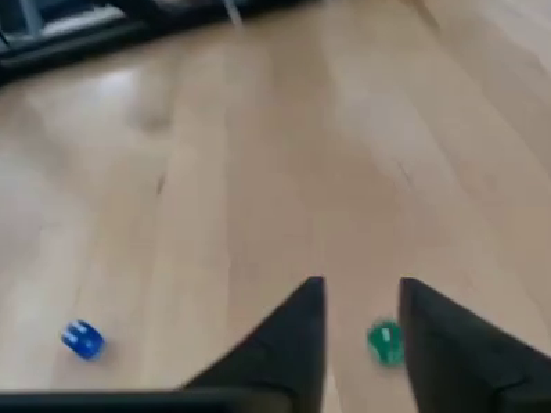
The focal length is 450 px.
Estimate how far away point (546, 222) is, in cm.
22.8
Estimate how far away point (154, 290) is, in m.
0.252
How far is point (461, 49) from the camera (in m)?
0.365
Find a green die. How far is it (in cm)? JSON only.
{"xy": [384, 336], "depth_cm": 19.9}
